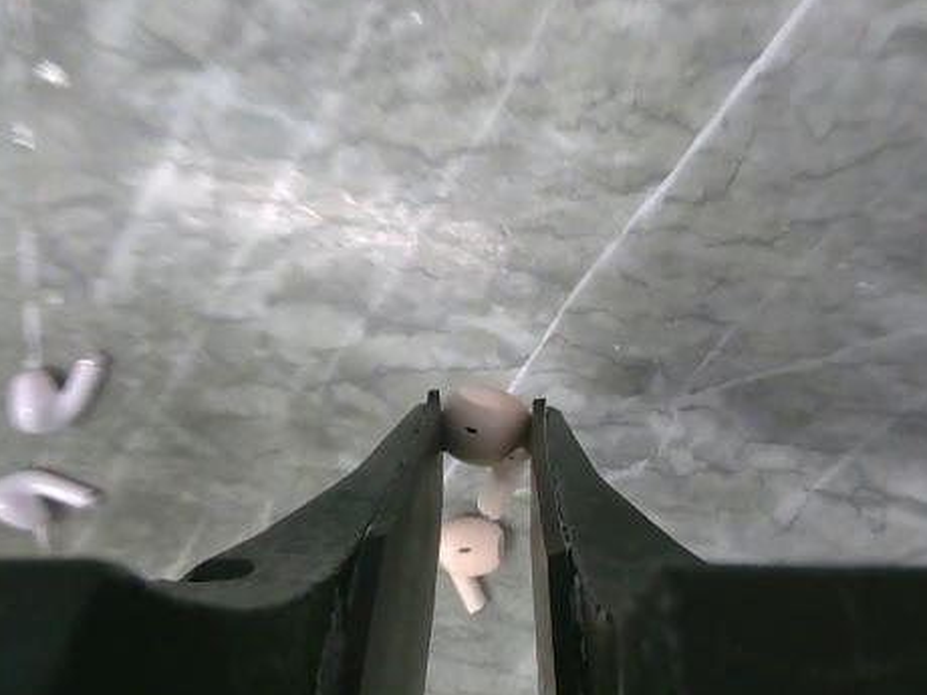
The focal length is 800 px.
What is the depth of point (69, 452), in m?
0.238
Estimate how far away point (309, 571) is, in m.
0.074
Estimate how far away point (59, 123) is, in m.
0.201
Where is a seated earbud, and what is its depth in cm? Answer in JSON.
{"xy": [27, 500], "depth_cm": 23.8}
